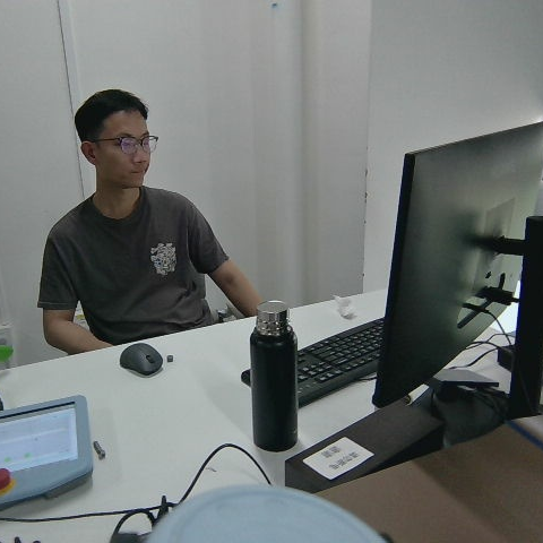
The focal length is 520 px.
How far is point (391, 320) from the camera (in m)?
0.611
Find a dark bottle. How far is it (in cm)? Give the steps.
Position in the image: (273, 344)
Edge pixels: (273, 301), (273, 450)
Size in pixels = 450 - 301 = 149 px
Physical size ~ 23.1 cm
Distance = focal length * physical size / size in pixels = 520 * 23.1 / 149 = 80.6 cm
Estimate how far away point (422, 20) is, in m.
1.863
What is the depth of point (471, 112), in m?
2.051
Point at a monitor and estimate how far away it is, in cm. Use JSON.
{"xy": [468, 191], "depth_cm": 65.9}
